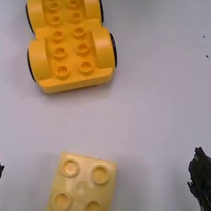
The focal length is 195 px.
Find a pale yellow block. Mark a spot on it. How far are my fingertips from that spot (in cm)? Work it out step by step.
Where the fingertips would meet: pixel (94, 164), depth ~ 9.5 cm
Pale yellow block: pixel (82, 185), depth ~ 10.1 cm
Ahead = object depth - fingertip depth = 10.1 - 9.5 = 0.6 cm
Right of the fingertips ~ -0.7 cm
Down from the fingertips ~ 1.4 cm
Distance = sqrt(ahead**2 + right**2 + down**2) = sqrt(0.6**2 + (-0.7)**2 + 1.4**2) = 1.7 cm
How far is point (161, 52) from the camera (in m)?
0.160
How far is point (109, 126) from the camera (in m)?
0.135
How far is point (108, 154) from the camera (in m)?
0.127
